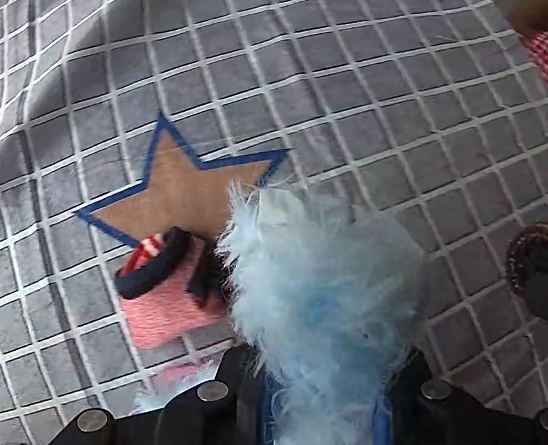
Operator: Which lies at a shorter distance from the camera: the spot at pixel (86, 132) or the spot at pixel (463, 430)?
Robot: The spot at pixel (463, 430).
Operator: ok so the spot at pixel (287, 118) and the spot at pixel (387, 371), which one is further away from the camera in this shot
Robot: The spot at pixel (287, 118).
Operator: Can you see whether the spot at pixel (416, 416) or the spot at pixel (48, 304) is farther from the camera?
Robot: The spot at pixel (48, 304).
Operator: Depth to the spot at pixel (369, 15), please. Use meters. Round it.
Robot: Approx. 0.32 m.
Operator: What is the distance between the spot at pixel (369, 15) and the spot at pixel (86, 132), measured point to point (meters)? Round it.
Robot: Approx. 0.26 m.
Operator: If you stretched a string from the spot at pixel (287, 118) straight to the spot at pixel (48, 304), how long would it be (meters)? Round it.
Robot: Approx. 0.22 m.
